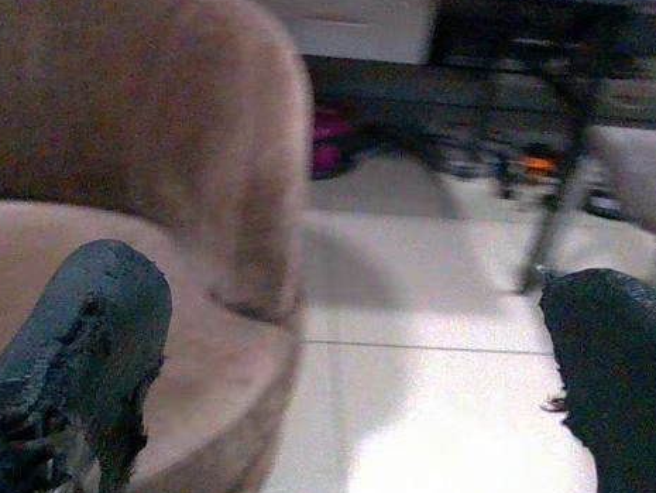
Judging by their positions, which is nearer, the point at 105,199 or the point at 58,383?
the point at 58,383

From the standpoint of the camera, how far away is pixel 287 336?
748 mm

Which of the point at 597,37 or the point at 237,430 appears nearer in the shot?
the point at 237,430

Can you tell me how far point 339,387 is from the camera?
1143mm

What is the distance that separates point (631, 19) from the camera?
1055 mm

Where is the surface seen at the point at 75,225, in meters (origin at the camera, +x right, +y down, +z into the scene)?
(-0.374, -0.031, 0.842)

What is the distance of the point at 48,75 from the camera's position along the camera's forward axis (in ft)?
2.724

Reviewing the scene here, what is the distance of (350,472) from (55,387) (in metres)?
0.997

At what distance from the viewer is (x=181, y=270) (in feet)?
2.578

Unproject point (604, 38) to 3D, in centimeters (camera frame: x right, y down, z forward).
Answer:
(52.7, -39.6, 109.7)

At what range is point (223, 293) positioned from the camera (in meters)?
0.727

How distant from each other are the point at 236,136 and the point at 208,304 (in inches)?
8.53

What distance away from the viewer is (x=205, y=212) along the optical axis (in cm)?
71.1

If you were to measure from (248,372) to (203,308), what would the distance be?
0.109 m

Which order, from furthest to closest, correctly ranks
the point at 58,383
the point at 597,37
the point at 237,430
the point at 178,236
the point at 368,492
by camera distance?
the point at 597,37 > the point at 368,492 > the point at 178,236 > the point at 237,430 > the point at 58,383

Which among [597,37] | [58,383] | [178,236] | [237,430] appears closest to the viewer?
[58,383]

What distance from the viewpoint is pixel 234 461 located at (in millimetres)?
669

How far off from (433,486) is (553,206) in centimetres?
68.2

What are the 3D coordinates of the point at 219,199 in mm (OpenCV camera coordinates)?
(-130, -56, 683)

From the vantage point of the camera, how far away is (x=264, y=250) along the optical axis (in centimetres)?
67.3

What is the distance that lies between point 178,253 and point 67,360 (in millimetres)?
776

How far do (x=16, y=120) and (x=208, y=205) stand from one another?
0.374 m
